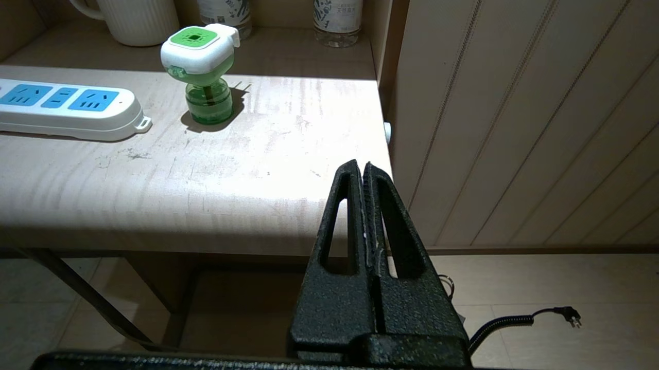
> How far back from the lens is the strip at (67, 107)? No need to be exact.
31 cm from the camera.
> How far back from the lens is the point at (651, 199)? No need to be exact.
87 cm from the camera.
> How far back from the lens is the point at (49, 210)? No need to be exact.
27 cm from the camera.
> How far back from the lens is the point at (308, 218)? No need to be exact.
28 cm from the camera.
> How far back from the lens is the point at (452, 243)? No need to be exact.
103 cm from the camera.
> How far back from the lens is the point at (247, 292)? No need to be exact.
99 cm from the camera.
